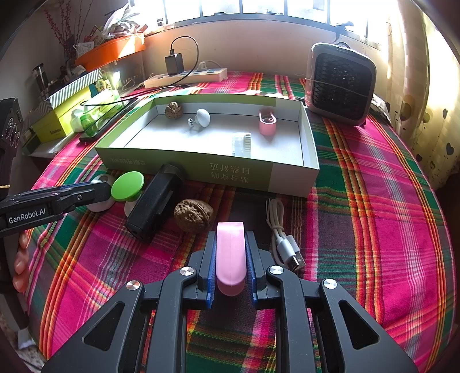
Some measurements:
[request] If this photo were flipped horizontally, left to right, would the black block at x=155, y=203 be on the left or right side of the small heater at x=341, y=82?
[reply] right
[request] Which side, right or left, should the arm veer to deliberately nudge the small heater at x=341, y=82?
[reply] right
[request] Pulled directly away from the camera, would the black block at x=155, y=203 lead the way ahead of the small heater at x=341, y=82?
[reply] no
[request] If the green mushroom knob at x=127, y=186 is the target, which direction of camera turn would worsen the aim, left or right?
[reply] right
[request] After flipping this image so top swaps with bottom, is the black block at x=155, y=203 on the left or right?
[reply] left
